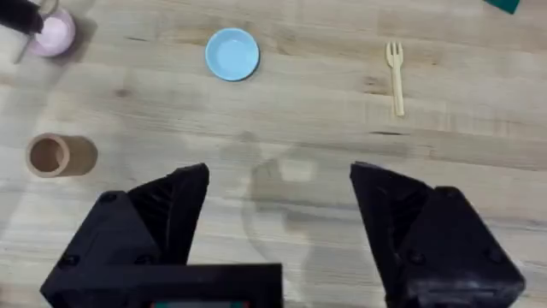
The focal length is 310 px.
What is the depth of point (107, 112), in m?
0.47
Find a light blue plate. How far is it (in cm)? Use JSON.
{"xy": [231, 54], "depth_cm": 47.0}
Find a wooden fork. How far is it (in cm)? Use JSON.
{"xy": [397, 76], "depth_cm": 47.7}
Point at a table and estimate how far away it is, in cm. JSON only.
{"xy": [298, 111], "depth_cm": 47.5}
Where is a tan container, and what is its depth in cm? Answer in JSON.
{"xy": [59, 154], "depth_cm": 44.0}
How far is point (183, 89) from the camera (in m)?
0.47
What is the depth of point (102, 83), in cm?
46.7
